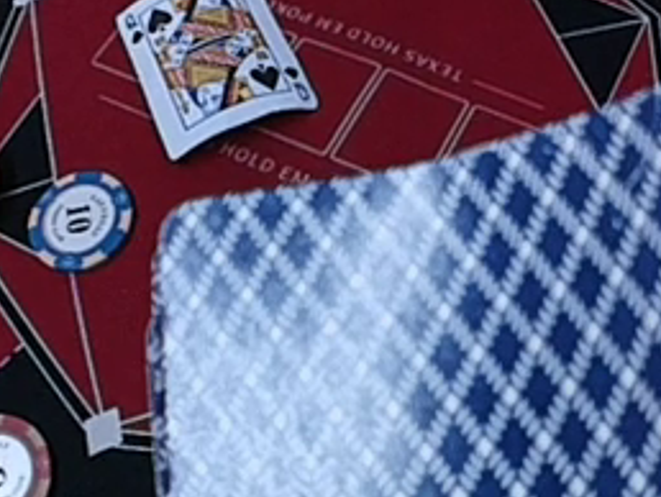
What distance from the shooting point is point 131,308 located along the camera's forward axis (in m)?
0.293

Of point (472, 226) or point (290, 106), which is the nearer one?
point (472, 226)

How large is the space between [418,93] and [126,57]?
0.119m

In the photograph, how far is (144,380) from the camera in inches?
11.06

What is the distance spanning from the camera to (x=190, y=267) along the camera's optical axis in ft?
0.208

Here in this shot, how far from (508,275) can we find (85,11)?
342 mm

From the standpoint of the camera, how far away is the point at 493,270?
0.054 m

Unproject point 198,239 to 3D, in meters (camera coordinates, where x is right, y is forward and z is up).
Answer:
(-0.010, 0.064, 0.001)

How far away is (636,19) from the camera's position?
1.112ft

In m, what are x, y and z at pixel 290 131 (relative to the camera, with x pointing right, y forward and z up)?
(-0.015, 0.321, 0.043)

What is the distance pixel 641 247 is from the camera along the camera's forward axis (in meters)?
0.049

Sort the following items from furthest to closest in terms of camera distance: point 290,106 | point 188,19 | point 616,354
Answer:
point 188,19 → point 290,106 → point 616,354

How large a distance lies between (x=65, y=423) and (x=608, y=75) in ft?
0.779

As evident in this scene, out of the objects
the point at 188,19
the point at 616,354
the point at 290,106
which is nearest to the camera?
the point at 616,354

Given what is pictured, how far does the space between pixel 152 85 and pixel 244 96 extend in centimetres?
3.9

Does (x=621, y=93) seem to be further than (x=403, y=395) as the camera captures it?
Yes

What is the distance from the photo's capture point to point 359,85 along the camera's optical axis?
0.328 metres

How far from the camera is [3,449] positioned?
0.270 meters

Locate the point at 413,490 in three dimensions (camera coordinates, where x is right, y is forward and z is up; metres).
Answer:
(0.005, 0.053, -0.015)

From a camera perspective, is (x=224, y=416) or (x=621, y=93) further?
(x=621, y=93)

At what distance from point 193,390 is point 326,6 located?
0.307 m

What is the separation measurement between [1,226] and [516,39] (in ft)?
0.690

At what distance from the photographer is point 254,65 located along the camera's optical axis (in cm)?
32.6
